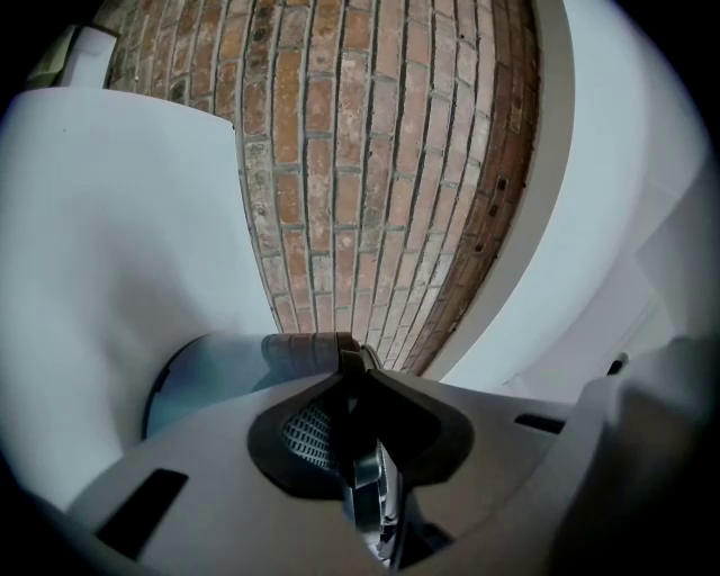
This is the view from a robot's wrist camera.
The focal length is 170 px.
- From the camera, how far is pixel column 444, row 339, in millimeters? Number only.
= 712
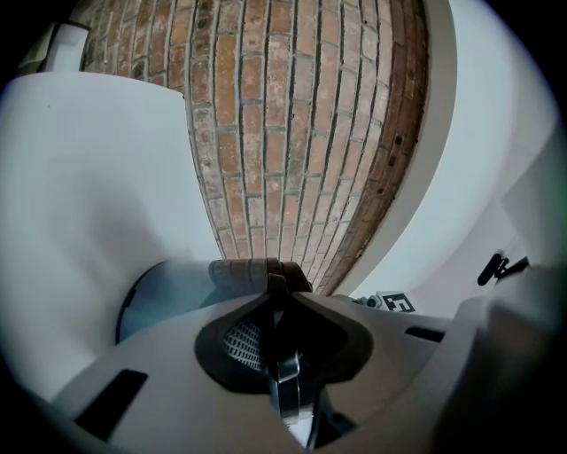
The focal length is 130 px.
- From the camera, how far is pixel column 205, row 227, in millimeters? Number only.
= 386
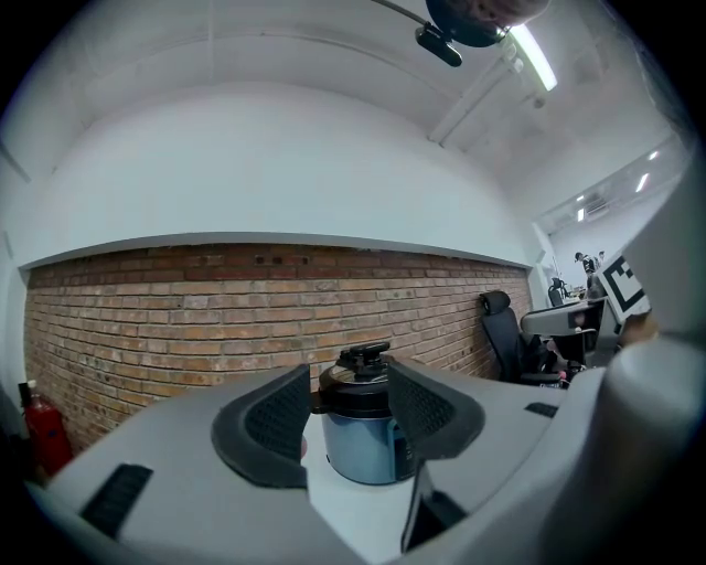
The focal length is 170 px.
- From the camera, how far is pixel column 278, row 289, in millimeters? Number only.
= 642
